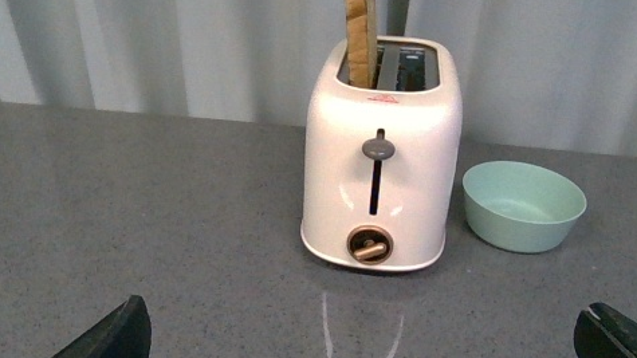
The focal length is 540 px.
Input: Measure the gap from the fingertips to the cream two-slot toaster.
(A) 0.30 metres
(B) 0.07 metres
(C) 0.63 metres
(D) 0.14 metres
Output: (A)
